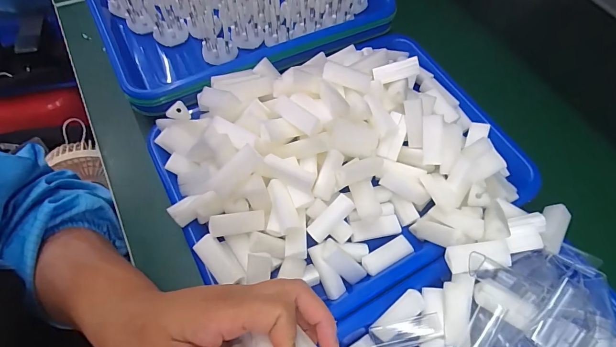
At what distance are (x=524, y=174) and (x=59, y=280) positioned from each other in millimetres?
410

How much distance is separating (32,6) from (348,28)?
38.43 inches

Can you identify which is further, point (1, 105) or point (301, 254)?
point (1, 105)

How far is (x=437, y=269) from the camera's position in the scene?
0.28 meters

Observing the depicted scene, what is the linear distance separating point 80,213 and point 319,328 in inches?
9.07

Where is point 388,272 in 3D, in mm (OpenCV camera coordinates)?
(69, 85, 296)

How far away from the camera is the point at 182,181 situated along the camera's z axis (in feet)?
1.02

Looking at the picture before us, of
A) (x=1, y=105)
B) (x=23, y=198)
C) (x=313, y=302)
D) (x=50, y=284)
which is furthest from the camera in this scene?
(x=1, y=105)

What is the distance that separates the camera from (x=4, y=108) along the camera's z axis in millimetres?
787

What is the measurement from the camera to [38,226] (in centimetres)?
26.2

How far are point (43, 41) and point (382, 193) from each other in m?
0.92

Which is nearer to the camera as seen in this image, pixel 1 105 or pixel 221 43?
pixel 221 43

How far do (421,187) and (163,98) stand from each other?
0.877 feet

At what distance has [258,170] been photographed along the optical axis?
28.8cm

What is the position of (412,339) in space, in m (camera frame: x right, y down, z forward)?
(0.081, 0.127, 0.264)

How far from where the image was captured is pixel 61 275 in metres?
0.24

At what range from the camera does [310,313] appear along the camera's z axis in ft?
0.71

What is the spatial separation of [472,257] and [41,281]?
32.3cm

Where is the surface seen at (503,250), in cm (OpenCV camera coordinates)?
(15.4, 6.0, 27.0)

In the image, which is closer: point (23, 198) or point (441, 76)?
point (23, 198)

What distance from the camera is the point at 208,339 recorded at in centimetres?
19.1

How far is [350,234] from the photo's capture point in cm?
31.0

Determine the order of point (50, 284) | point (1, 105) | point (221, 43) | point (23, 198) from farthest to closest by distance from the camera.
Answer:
point (1, 105)
point (221, 43)
point (23, 198)
point (50, 284)
